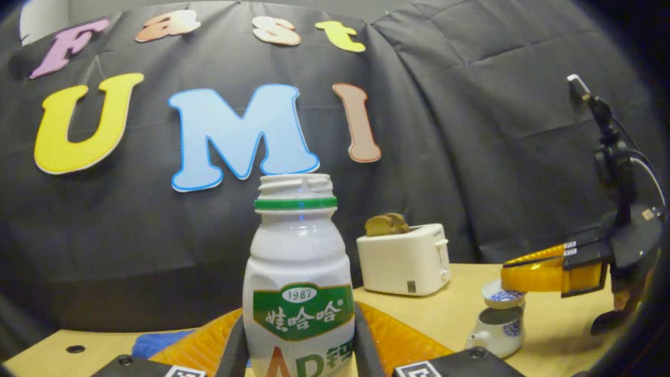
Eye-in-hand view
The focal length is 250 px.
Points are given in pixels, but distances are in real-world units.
[request] Can you measure the point at (284, 82) to the point at (386, 96)?
[reply] 403 mm
[request] What's the as-the-crow-flies distance from the point at (156, 344) to the point at (381, 305)?
[reply] 473 mm
[request] camera distance: the point at (303, 105) less than the point at (381, 305)? Write 1 for yes and 0 for no.
[reply] 0
[request] How far does the point at (284, 82) lie from the point of view of this shot?
[reply] 656 mm
